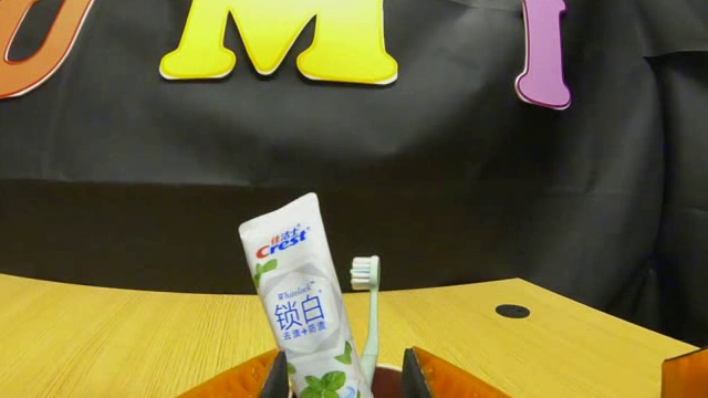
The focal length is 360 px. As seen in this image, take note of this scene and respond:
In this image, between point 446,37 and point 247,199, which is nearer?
point 247,199

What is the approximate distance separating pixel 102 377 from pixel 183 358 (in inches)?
3.50

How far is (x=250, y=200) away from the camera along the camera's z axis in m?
0.441

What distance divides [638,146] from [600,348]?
595 mm

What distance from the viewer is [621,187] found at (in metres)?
0.629

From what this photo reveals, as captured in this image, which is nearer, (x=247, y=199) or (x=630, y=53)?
(x=247, y=199)

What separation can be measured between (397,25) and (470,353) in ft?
1.701

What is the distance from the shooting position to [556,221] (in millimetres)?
594

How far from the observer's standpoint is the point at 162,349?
0.291 m

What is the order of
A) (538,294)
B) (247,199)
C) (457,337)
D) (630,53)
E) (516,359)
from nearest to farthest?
(516,359) → (457,337) → (247,199) → (538,294) → (630,53)

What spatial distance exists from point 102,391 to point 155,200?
28.0 centimetres

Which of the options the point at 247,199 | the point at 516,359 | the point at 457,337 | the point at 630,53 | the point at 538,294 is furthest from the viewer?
the point at 630,53

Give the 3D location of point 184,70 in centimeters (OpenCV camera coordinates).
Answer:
(-22.7, -20.0, 40.9)

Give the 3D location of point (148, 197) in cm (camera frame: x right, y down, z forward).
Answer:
(-26.4, -0.6, 40.3)

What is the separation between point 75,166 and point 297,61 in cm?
34.6

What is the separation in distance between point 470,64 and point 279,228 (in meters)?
0.489

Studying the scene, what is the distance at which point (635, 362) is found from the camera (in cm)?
26.6

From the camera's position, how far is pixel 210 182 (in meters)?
0.424

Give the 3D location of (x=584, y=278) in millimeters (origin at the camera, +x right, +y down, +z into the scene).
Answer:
(503, 188, 634)

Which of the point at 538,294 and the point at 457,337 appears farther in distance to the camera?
the point at 538,294

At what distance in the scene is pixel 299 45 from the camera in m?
0.452

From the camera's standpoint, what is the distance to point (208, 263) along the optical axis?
0.438m

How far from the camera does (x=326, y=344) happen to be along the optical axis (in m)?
0.151
